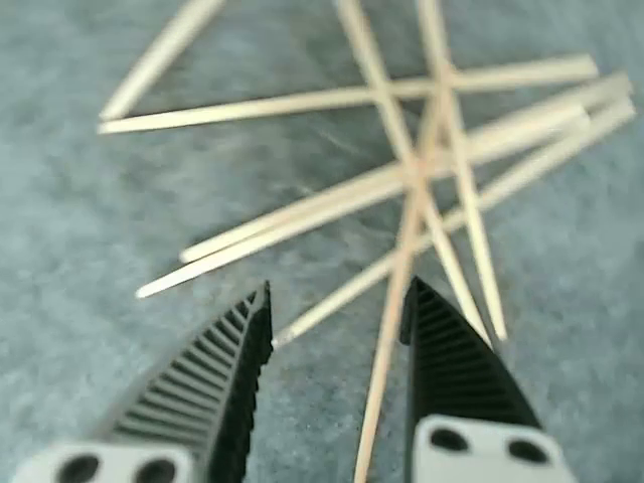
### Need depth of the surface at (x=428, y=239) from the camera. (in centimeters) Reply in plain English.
The z-distance from the camera to the surface at (x=428, y=239) is 18.6 centimeters.

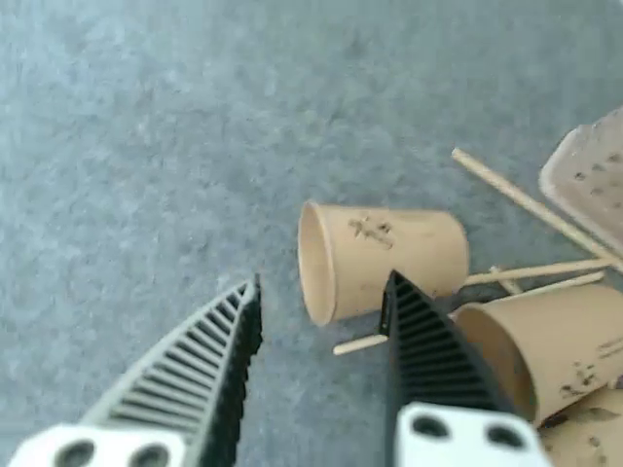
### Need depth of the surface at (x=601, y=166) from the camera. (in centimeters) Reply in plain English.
The z-distance from the camera to the surface at (x=601, y=166) is 27.1 centimeters.

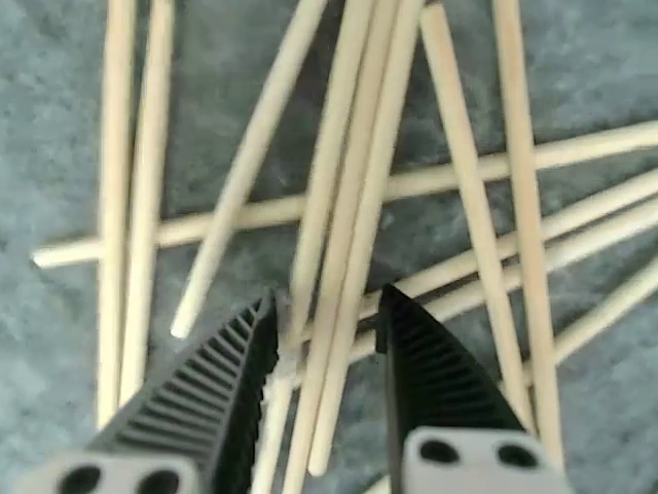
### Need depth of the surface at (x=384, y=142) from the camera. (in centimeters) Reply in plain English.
The z-distance from the camera to the surface at (x=384, y=142) is 11.4 centimeters.

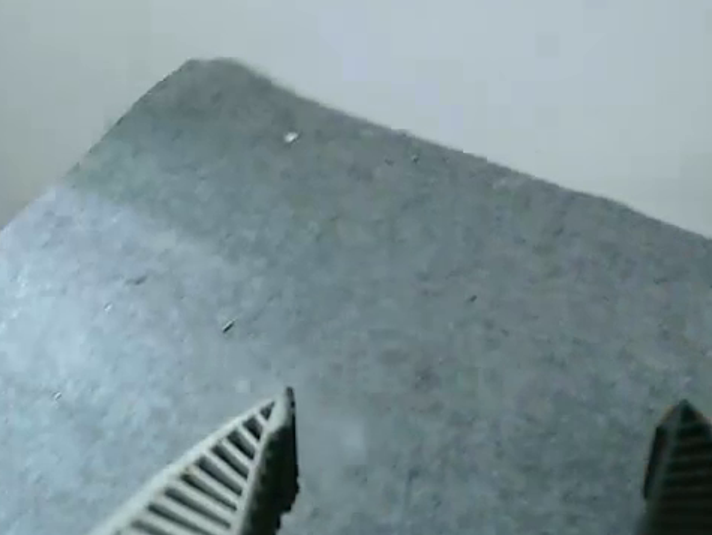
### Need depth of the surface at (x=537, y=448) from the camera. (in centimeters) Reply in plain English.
The z-distance from the camera to the surface at (x=537, y=448) is 36.9 centimeters.

